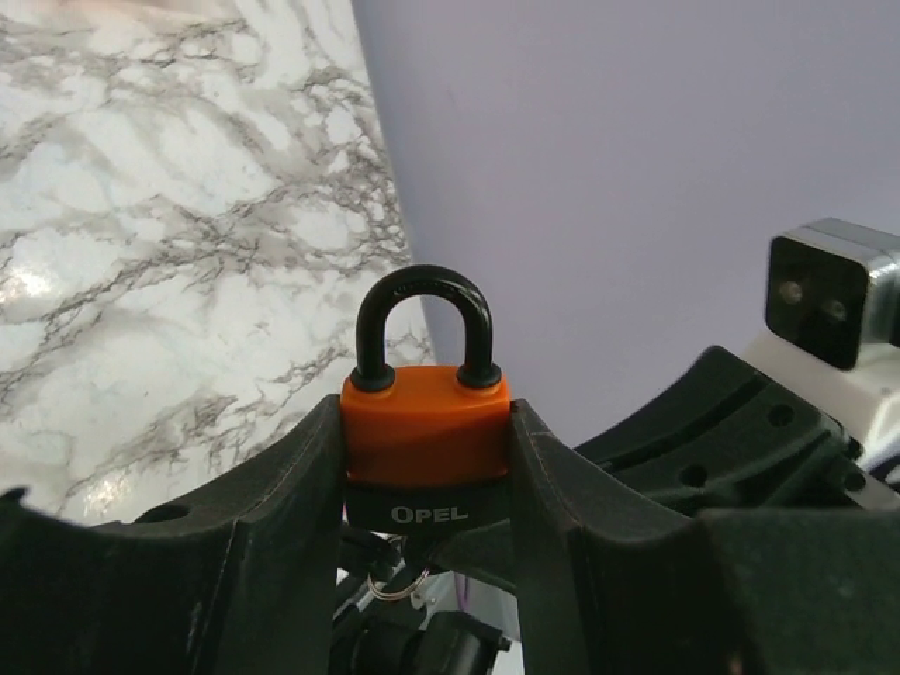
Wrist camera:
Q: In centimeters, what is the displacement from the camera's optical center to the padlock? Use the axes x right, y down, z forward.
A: (-0.6, 2.0, 13.1)
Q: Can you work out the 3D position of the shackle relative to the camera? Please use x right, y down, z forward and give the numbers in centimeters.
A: (-0.8, -1.4, 12.5)
